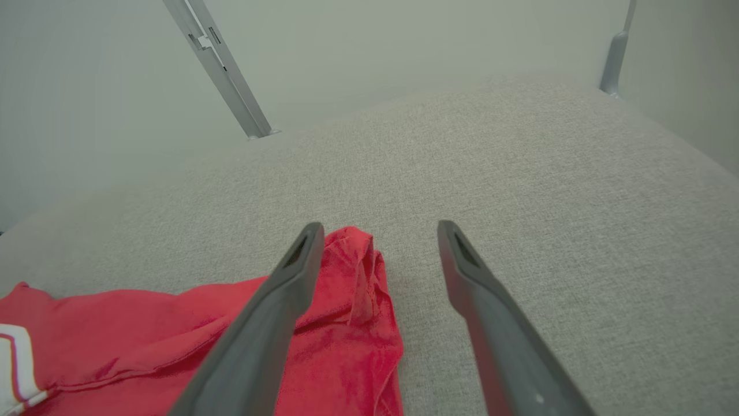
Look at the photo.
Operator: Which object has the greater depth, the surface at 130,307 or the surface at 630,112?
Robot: The surface at 630,112.
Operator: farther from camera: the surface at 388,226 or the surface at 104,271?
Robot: The surface at 104,271.
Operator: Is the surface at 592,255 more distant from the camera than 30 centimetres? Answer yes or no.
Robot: No.
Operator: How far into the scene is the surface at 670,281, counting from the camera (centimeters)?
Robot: About 16.4 centimetres.
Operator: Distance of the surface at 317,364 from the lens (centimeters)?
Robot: About 17.0 centimetres.
